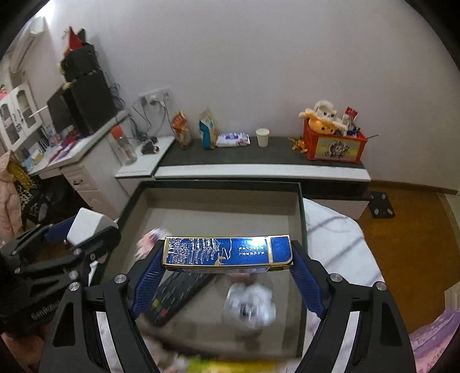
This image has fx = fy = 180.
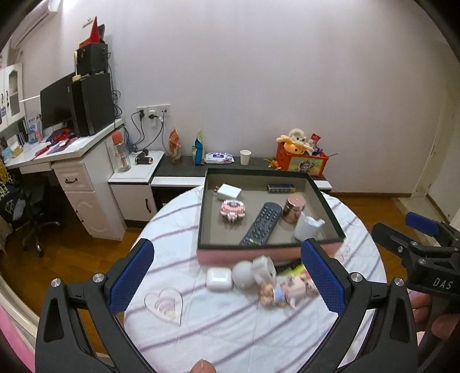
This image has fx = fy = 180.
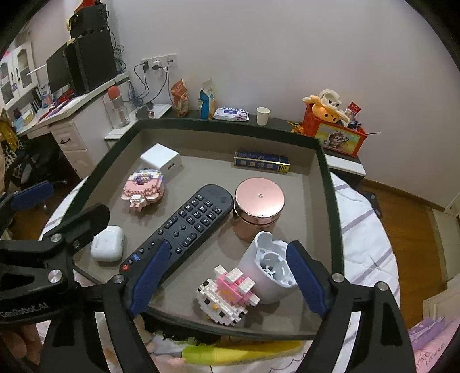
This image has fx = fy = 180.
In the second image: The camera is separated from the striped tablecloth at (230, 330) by 8.0 inches.
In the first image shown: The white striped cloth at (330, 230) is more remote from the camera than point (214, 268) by 6.1 inches.
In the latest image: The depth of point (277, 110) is 37.2 inches.
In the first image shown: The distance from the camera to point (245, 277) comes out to 7.7 inches.
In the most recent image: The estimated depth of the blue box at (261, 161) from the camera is 9.5 inches.
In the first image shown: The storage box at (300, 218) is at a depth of 8.9 inches.
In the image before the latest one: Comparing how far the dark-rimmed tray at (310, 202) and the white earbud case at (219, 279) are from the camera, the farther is the dark-rimmed tray.
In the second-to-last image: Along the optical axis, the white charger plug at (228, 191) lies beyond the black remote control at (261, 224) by 2.8 inches.
